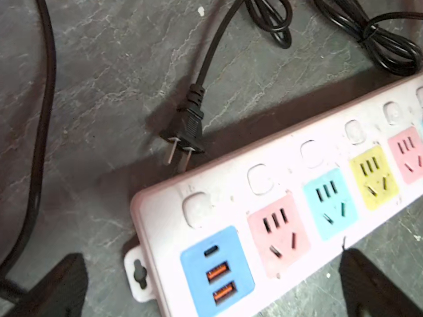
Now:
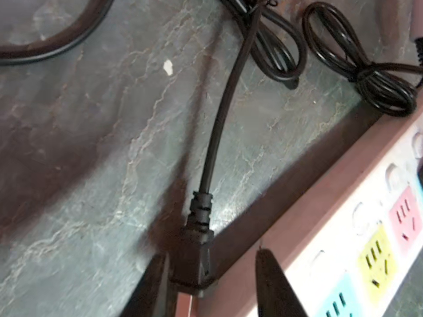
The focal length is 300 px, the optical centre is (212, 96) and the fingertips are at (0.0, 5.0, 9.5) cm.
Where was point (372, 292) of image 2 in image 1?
[367, 196]
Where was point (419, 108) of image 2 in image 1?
out of view
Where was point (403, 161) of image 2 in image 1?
[405, 104]
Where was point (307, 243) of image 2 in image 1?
[295, 129]
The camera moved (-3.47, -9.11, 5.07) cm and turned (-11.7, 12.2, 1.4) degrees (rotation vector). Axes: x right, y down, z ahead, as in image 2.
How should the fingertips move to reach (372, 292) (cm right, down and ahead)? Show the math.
Match in image 1: (367, 196)
Lens distortion: small
With the camera's turn undone = (367, 196) rotated by (11.7, -12.2, -1.4) degrees = (290, 124)
Shift in y = 124 − 292 = -168 px
Pixels from centre = 124 − 96 = 28 px
Depth = (focal length × move down − pixels from centre × move ahead) / shift = (300 × (-9.11) − 28 × 5.07) / (-168) = (-2733 − 141.96) / (-168) = -2874.96 / (-168) = 17.1 cm
Right of the camera ≈ 9.1 cm
Down from the camera ≈ 10.5 cm
Offset = (right, down, depth) − fingertips = (9.1, 10.5, 17.1) − (0.0, 5.0, 9.5) = (9.1, 5.5, 7.6) cm
Between the fingers? no
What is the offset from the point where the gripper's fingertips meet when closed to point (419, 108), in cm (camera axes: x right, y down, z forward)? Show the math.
Match in image 1: out of view, so can't triangulate
Depth by eye ≈ 23.3 cm
Right of the camera = (x − centre x) × depth / focal length = (419 − 212) × 23.3 / 300 = 16.1 cm
Down from the camera = (y − centre y) × depth / focal length = (108 − 96) × 23.3 / 300 = 0.9 cm
Offset = (right, down, depth) − fingertips = (16.1, 0.9, 23.3) − (0.0, 5.0, 9.5) = (16.1, -4.1, 13.8) cm
Between the fingers? no
